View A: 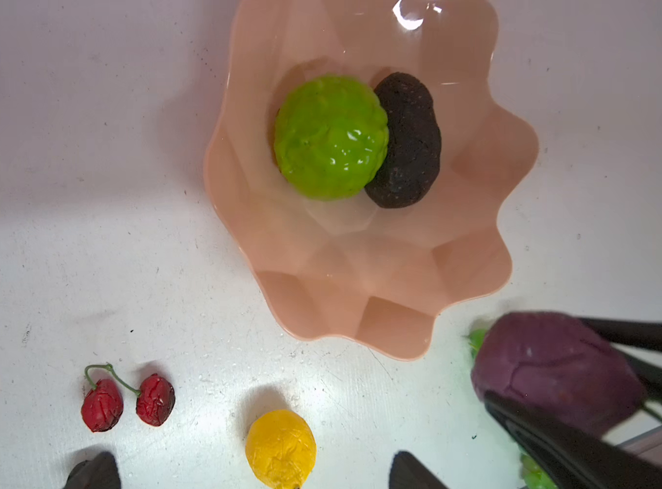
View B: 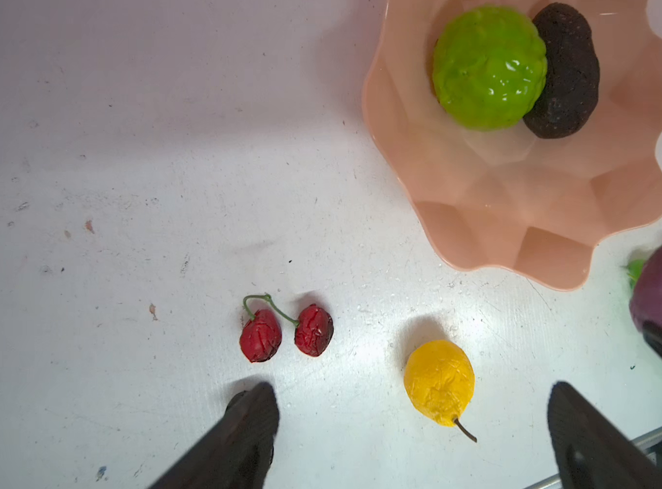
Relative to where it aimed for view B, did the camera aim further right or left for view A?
right
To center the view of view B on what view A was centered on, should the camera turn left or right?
right
